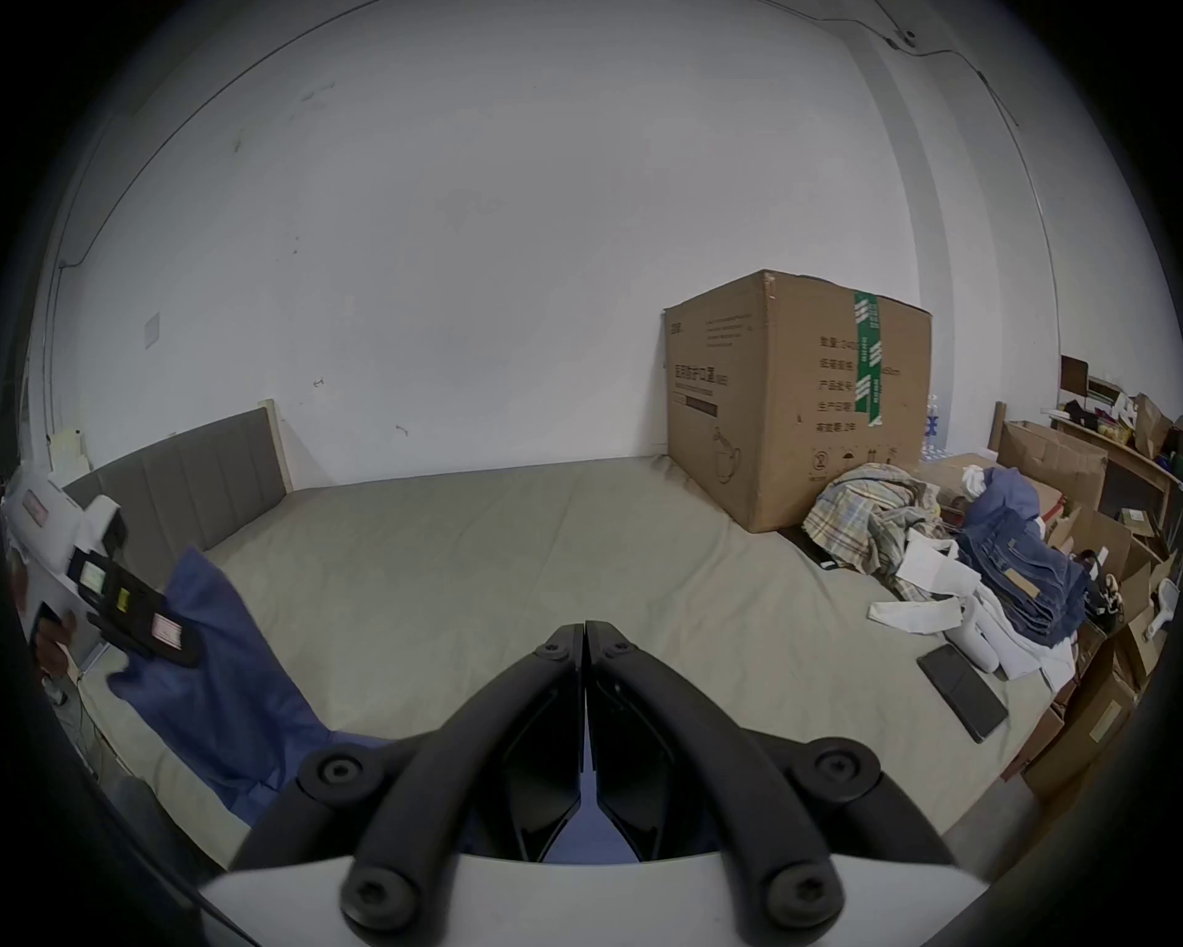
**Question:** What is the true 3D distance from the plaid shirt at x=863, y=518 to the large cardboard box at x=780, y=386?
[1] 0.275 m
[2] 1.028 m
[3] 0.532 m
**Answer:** 1

